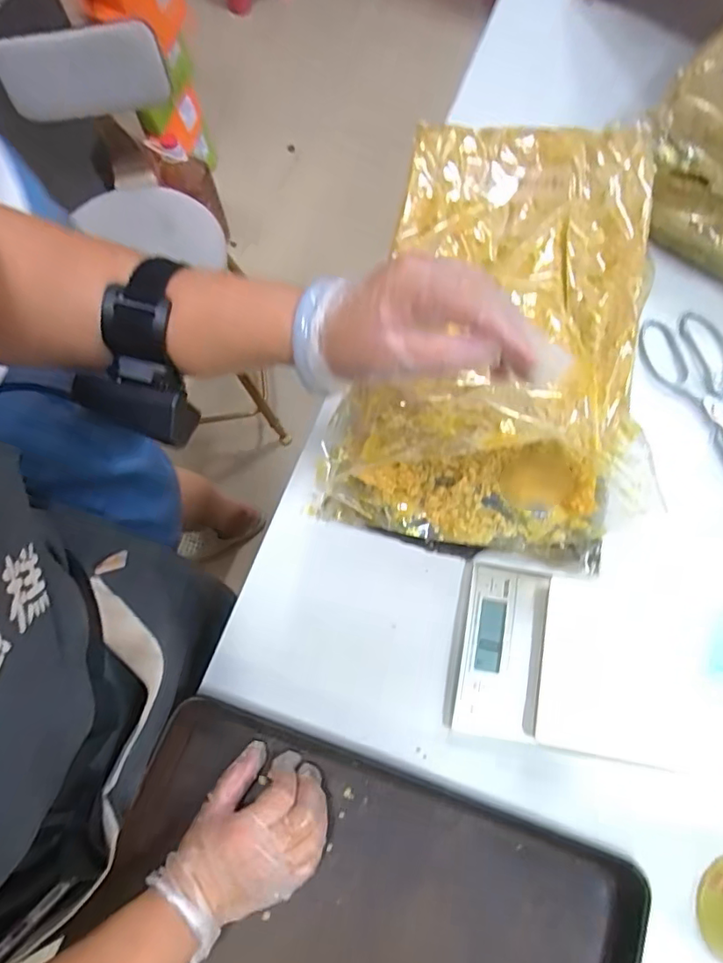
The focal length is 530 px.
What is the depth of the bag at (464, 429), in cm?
47.5
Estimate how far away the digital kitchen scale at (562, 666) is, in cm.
47.0
